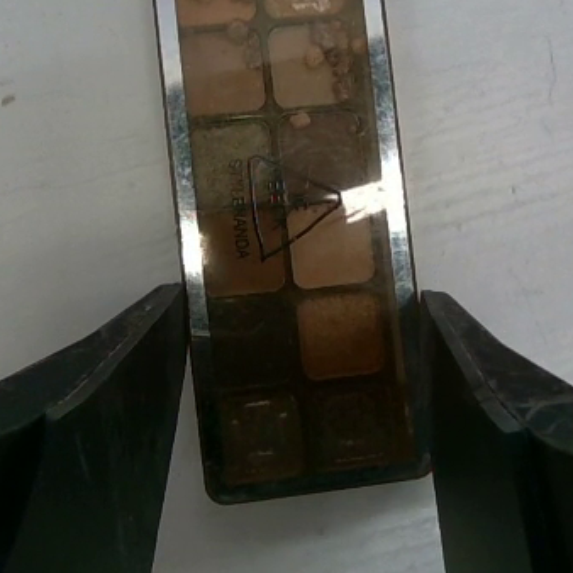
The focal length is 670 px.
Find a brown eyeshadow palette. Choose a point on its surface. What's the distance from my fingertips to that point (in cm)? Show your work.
Where the fingertips would meet: pixel (303, 305), depth: about 14.9 cm
Brown eyeshadow palette: pixel (273, 104), depth: about 15.2 cm
Ahead = object depth - fingertip depth = 15.2 - 14.9 = 0.3 cm
Right of the fingertips: about -0.7 cm
Down from the fingertips: about -4.5 cm
Distance = sqrt(ahead^2 + right^2 + down^2) = sqrt(0.3^2 + (-0.7)^2 + (-4.5)^2) = 4.6 cm
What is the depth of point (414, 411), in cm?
15.0
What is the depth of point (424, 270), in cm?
16.0
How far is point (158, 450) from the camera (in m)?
0.123
